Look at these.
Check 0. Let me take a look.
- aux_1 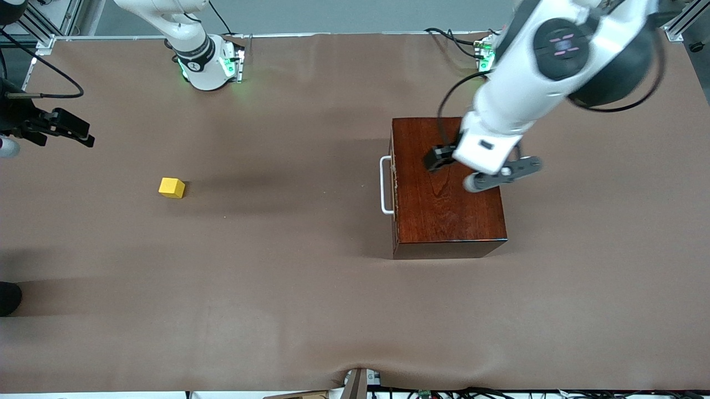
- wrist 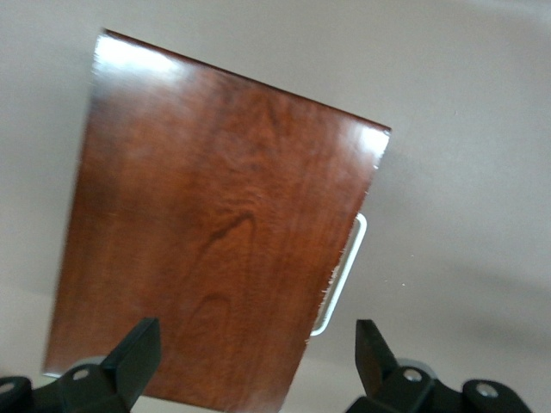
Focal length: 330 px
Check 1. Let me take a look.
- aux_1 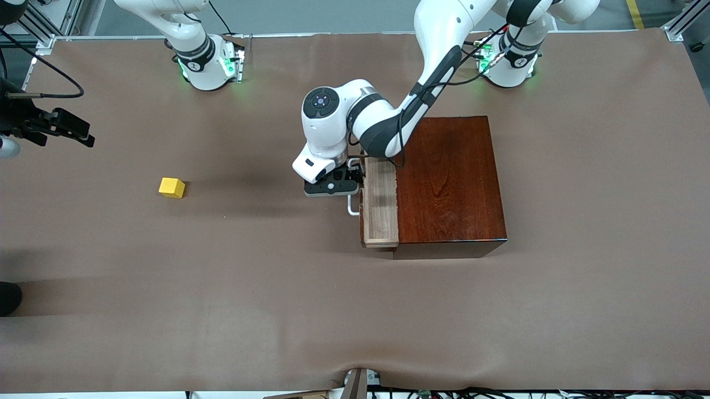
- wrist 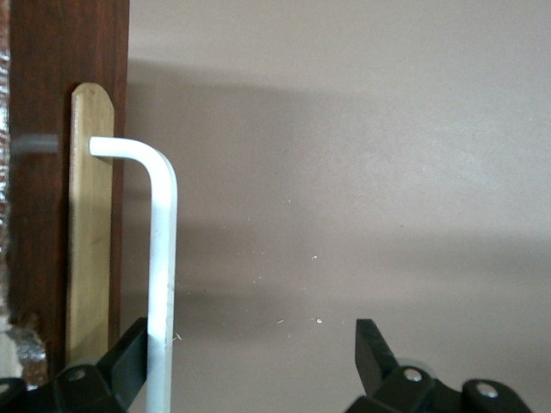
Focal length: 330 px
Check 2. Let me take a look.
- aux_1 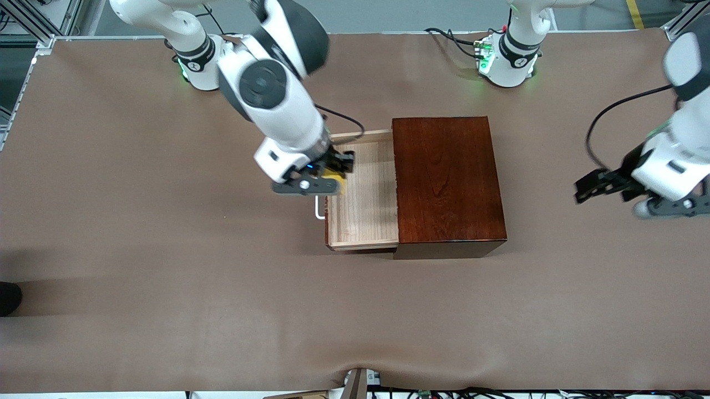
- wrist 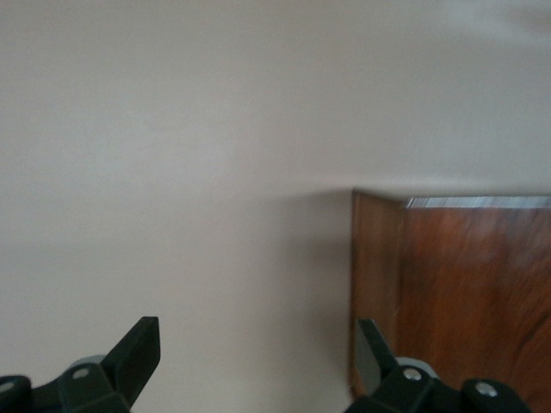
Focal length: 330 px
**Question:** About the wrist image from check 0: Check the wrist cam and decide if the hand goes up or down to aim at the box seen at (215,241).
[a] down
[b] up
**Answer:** [b] up

